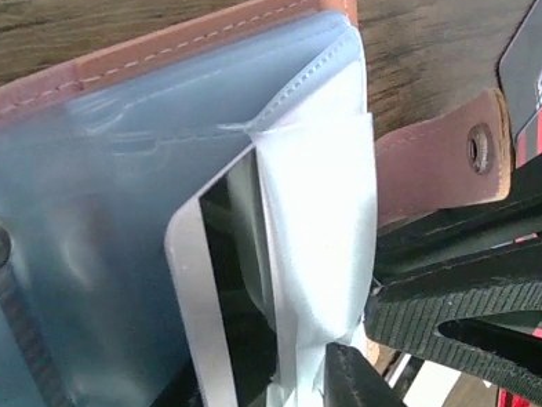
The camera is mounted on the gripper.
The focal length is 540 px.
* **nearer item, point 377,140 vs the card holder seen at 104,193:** The card holder seen at 104,193
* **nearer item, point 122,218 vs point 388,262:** Point 122,218
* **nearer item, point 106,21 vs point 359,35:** Point 106,21
